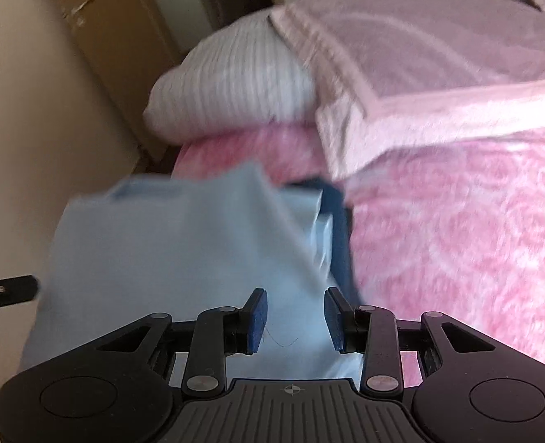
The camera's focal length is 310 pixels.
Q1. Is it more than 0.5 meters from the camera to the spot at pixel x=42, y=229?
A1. Yep.

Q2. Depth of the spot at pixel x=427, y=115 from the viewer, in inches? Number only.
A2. 16.0

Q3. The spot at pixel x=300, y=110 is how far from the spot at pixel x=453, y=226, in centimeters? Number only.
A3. 31.5

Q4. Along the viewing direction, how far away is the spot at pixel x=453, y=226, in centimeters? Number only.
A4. 34.4

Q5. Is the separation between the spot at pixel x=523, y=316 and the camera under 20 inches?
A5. Yep.

